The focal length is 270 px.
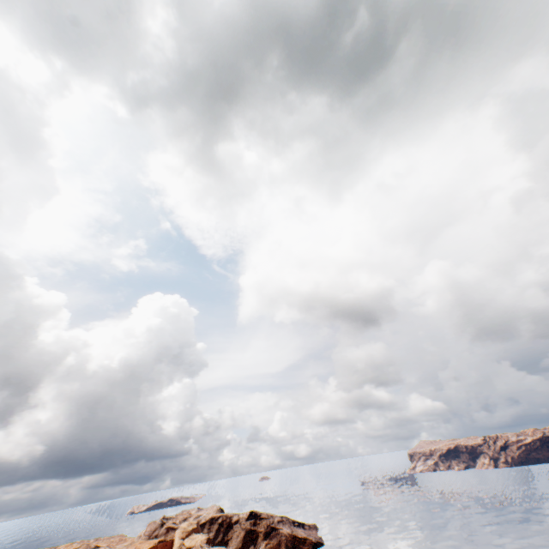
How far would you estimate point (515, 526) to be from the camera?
227 feet

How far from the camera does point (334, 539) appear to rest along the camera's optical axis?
7956cm

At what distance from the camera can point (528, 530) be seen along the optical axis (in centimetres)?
6562

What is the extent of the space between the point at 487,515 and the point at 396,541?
102ft

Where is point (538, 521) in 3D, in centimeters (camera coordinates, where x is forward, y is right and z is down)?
(6969, 6697, 6283)

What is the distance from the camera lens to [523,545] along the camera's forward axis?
192 feet

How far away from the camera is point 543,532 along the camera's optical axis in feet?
208

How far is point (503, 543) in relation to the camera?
201ft

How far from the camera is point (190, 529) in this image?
7556 centimetres

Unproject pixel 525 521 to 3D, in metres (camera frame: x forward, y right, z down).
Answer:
(71.56, 65.41, 64.29)

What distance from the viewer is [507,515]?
3066 inches

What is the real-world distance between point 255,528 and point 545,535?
70.6 m

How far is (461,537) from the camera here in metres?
67.8

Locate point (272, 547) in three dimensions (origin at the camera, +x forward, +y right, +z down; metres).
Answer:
(75.75, -0.59, 75.39)
